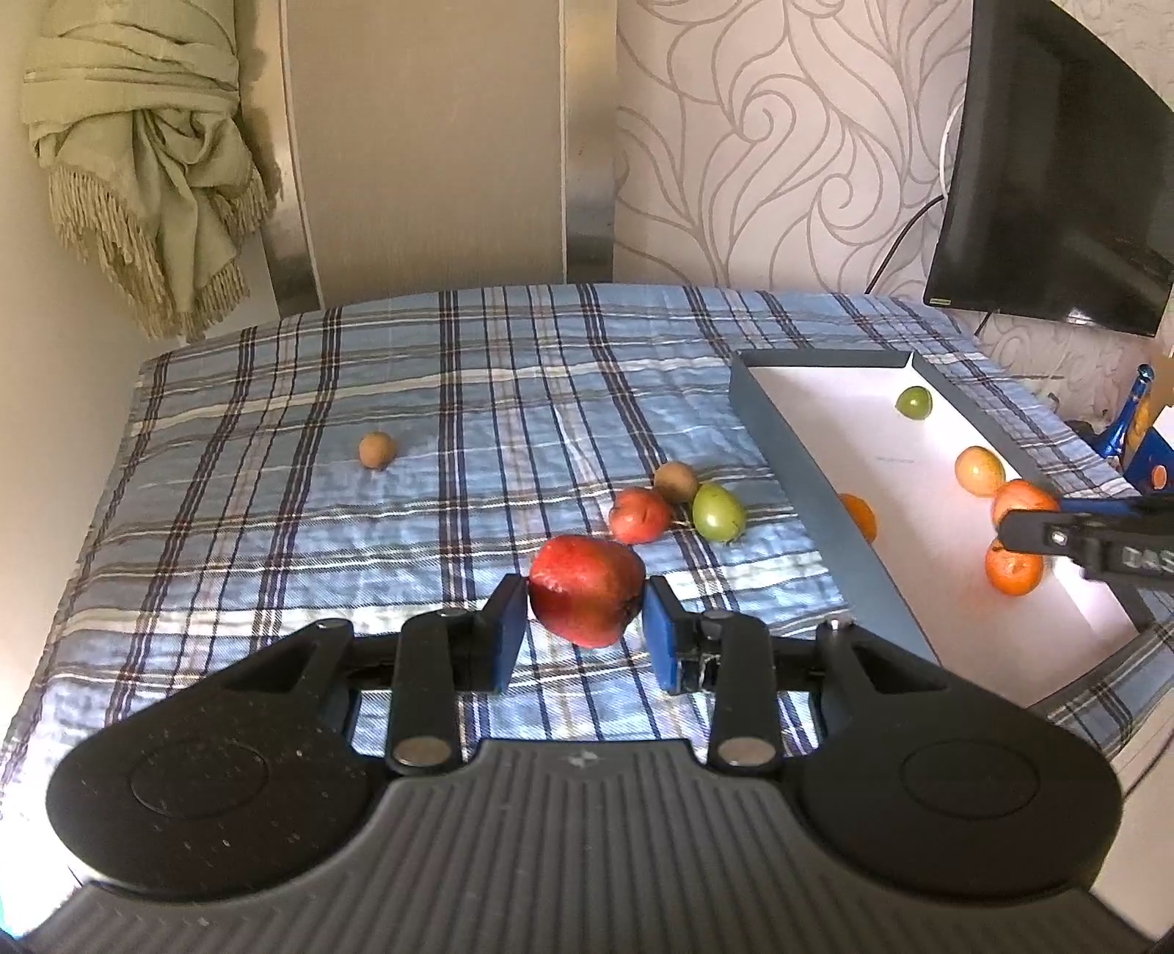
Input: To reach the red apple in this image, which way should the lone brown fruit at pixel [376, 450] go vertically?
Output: down
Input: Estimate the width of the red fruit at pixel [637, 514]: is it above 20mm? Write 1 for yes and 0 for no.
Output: 1
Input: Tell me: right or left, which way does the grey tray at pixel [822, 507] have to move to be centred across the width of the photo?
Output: left
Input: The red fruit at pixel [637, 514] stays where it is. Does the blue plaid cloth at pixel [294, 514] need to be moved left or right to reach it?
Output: right
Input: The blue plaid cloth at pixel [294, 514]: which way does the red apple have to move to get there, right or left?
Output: left
